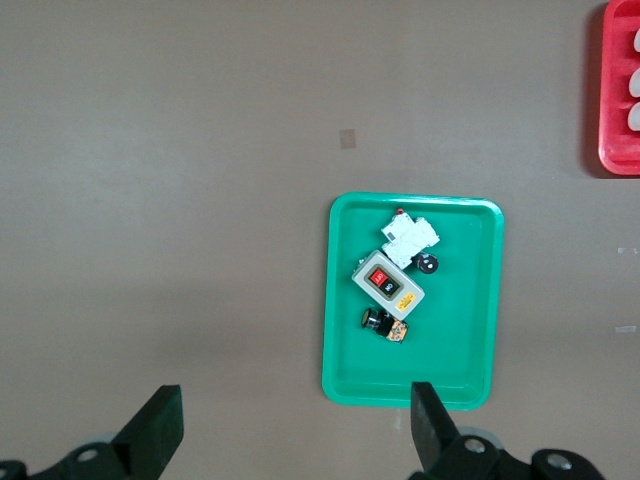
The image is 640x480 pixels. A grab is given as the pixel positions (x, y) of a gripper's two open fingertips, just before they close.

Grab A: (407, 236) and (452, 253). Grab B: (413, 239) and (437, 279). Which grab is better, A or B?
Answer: B

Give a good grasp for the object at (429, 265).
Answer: [[415, 275], [430, 247]]

